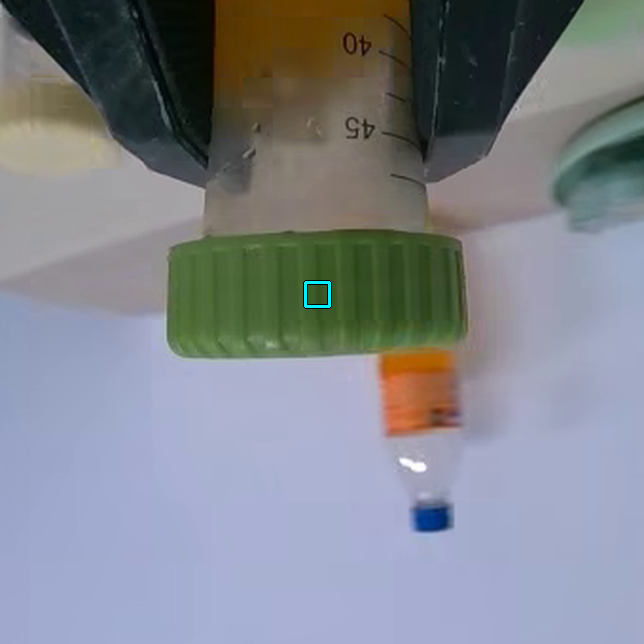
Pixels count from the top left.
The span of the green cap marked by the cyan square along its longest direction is 3.3 centimetres.
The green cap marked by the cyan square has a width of 1.2 centimetres.
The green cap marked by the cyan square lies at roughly 7.3 centimetres from the camera.
